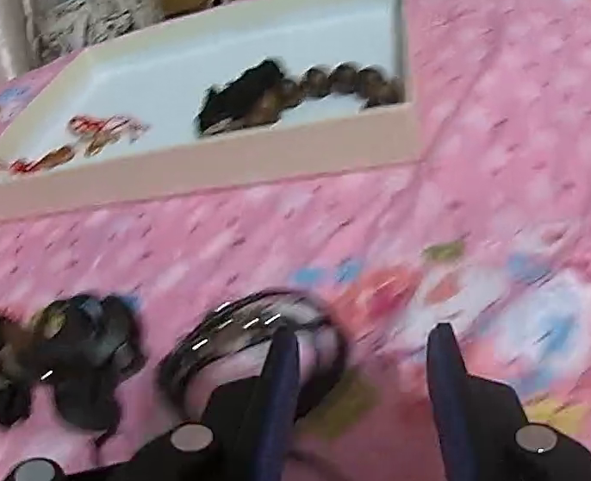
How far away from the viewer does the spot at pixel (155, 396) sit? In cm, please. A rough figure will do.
It's roughly 20 cm from the lens.

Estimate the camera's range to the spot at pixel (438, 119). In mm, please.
Estimated at 276 mm.

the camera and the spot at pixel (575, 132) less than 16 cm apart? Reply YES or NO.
NO.

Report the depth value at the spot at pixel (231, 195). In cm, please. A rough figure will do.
It's about 28 cm away.

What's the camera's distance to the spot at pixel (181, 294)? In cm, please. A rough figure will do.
I'd say 24 cm.

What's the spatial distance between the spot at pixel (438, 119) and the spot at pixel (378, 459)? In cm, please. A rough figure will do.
I get 19 cm.

